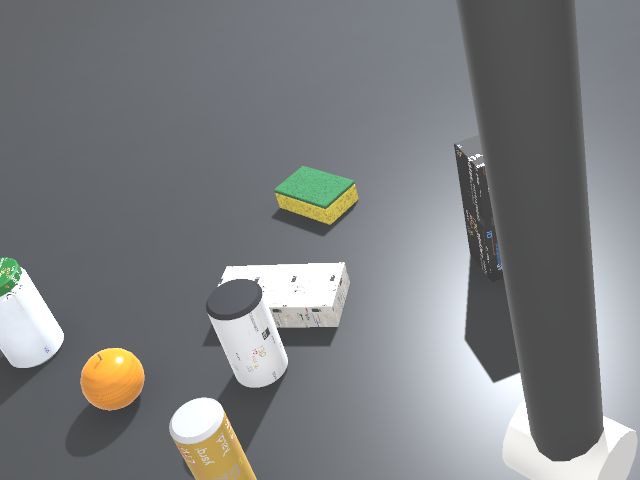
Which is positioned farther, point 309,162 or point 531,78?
point 309,162

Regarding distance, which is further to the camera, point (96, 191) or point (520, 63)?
point (96, 191)

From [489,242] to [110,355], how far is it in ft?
1.543

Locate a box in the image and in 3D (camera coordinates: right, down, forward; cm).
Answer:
(299, 291), at (-2.6, 6.5, 97.4)

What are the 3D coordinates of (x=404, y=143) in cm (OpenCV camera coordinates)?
(13.8, -15.7, 125.8)

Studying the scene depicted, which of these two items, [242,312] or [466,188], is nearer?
[242,312]

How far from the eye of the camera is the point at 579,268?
448mm

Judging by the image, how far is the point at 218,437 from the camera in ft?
2.330

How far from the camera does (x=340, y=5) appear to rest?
178.6 cm

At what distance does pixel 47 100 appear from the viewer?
174.9 cm

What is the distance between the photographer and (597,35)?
54.76 inches

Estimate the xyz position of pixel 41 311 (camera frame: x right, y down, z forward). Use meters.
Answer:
(-0.366, 0.094, 1.014)

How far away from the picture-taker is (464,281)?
973 mm

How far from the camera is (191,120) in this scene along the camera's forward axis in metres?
1.502

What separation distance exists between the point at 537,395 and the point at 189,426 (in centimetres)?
33.1

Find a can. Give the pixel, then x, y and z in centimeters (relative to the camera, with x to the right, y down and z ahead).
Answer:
(247, 332), at (-8.0, 10.2, 85.3)

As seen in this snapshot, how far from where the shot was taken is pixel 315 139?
133.5 centimetres

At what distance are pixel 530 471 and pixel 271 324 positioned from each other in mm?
368

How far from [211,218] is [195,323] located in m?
0.238
